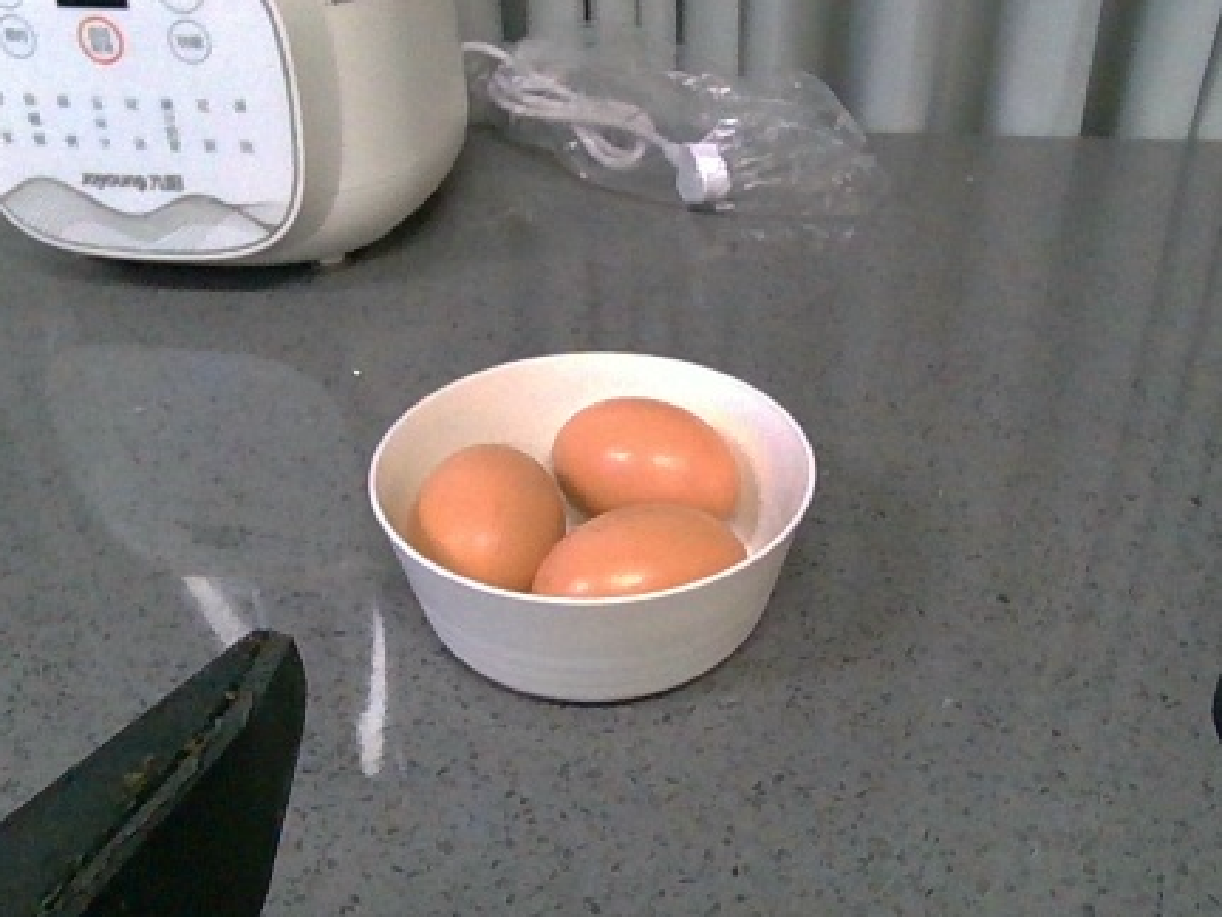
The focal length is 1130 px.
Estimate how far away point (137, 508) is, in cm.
36.7
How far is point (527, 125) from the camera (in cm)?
67.5
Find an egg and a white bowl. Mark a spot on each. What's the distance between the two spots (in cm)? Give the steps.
Egg: at (635, 550), depth ≈ 27.9 cm
White bowl: at (640, 643), depth ≈ 27.1 cm
Difference in the image plane ≈ 2.2 cm
Depth difference = 27.9 − 27.1 = 0.8 cm
Total distance = √(difference in the image plane² + depth difference²) = √(2.2² + 0.8²) = 2.3 cm
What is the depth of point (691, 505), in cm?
32.0
